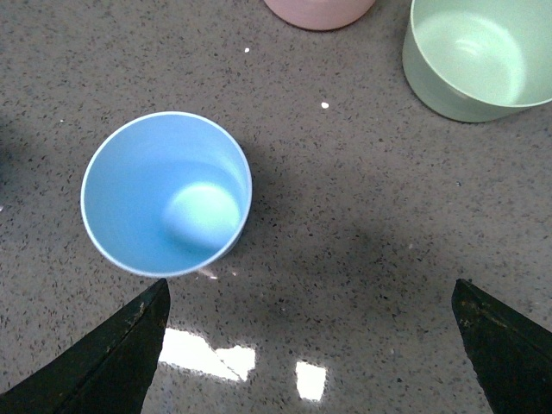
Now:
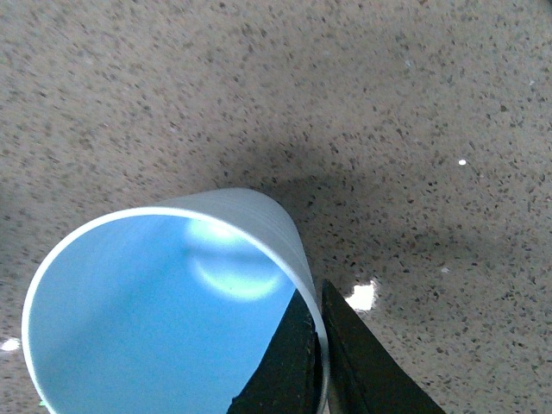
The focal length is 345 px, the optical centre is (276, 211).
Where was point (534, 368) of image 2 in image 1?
[393, 315]
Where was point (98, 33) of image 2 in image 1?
[132, 55]
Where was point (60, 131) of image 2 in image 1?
[89, 108]
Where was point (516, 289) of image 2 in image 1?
[383, 256]
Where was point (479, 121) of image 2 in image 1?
[365, 144]
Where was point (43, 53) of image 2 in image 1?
[92, 61]
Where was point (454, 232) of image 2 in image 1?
[345, 211]
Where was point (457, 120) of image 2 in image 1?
[352, 141]
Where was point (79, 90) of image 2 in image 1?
[110, 86]
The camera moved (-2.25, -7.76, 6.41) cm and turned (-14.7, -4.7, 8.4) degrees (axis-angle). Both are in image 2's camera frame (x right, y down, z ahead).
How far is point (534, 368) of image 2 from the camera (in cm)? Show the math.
Same point in image 1: (393, 315)
Lens distortion: small
With the camera's turn undone = (393, 315) rotated by (14.7, 4.7, -8.4) degrees = (428, 206)
Shift in y = 206 − 368 = -162 px
Pixels from centre = 206 − 211 = -5 px
Depth = (focal length × move down − pixels from centre × move ahead) ÷ shift = (345 × (-7.76) − (-5) × 6.41) ÷ (-162) = (-2677.2 − (-32.05)) ÷ (-162) = -2645.15 ÷ (-162) = 16.3 cm
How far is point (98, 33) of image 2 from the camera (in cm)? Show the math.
Same point in image 1: (132, 55)
Lens distortion: small
With the camera's turn undone = (132, 55) rotated by (14.7, 4.7, -8.4) degrees = (114, -34)
Shift in y = -34 − 33 = -67 px
Pixels from centre = -34 − 211 = -245 px
Depth = (focal length × move down − pixels from centre × move ahead) ÷ shift = (345 × (-7.76) − (-245) × 6.41) ÷ (-67) = (-2677.2 − (-1570.45)) ÷ (-67) = -1106.75 ÷ (-67) = 16.5 cm
